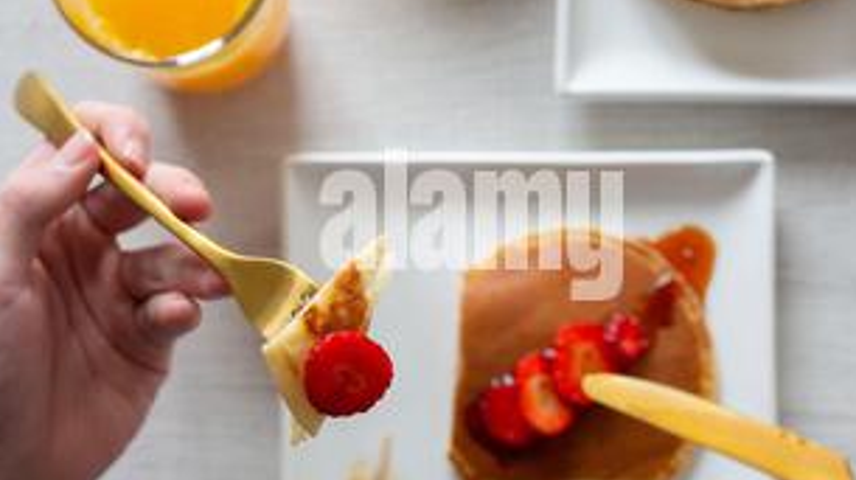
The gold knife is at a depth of 79.6 centimeters.
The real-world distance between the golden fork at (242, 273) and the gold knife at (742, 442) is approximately 20.0 centimeters.
